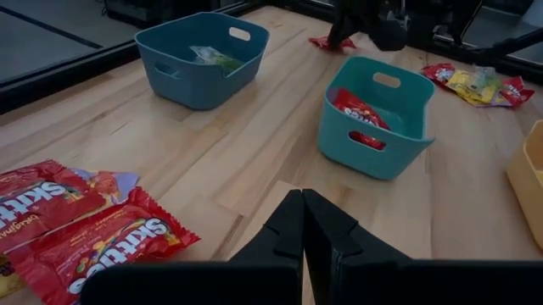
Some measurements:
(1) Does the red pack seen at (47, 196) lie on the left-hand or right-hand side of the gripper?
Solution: left
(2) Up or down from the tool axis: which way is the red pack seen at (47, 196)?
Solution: down
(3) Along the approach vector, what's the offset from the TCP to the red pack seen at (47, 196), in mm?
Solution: 59 mm
